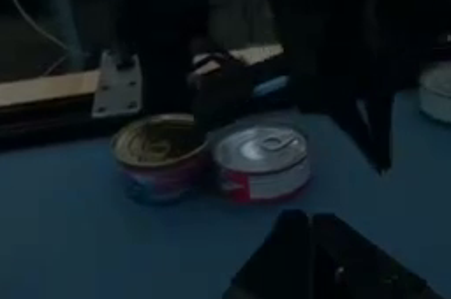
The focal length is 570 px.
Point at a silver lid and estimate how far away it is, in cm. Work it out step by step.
Location: (261, 148)
Opposite edges: (215, 147), (307, 147)
Apparent size = 307 - 215 = 92 px
True size ≈ 7.8 cm
Depth = focal length × true size / apparent size = 570 × 7.8 / 92 = 48.3 cm
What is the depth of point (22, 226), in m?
0.467
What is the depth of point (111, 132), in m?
0.592
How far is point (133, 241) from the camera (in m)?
0.441
